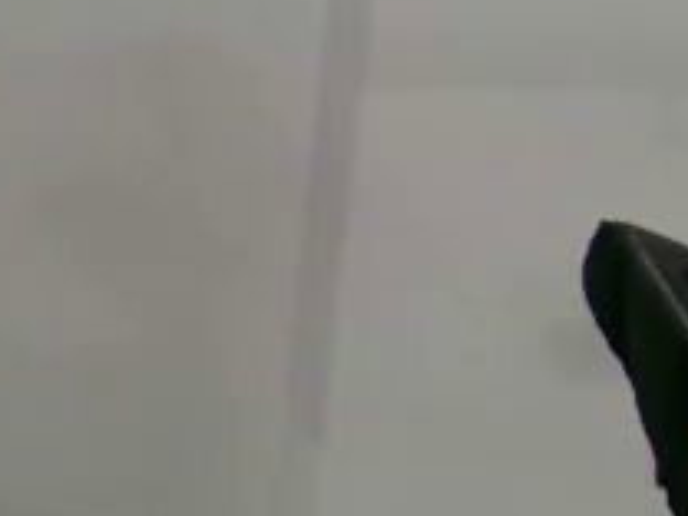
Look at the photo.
Tell me if the surface at (319,44) is beyond 100 centimetres from the camera. Reply YES or NO.
NO
Tell me if the surface at (418,54) is beyond 40 centimetres from the camera. Reply YES or NO.
YES
Tell me if the surface at (276,451) is beyond 100 centimetres from the camera. Reply YES or NO.
NO
Tell me if the surface at (67,266) is beyond 100 centimetres from the camera. Reply YES or NO.
NO
